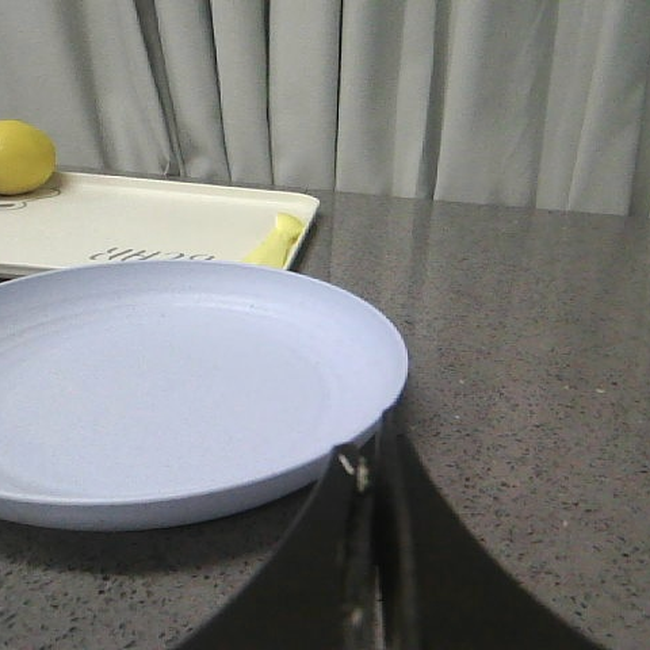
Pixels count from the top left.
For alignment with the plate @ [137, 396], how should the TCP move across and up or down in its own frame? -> It's 111 millimeters left and 80 millimeters down.
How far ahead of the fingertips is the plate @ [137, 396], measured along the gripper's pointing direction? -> Roughly 186 millimeters ahead of the tips.
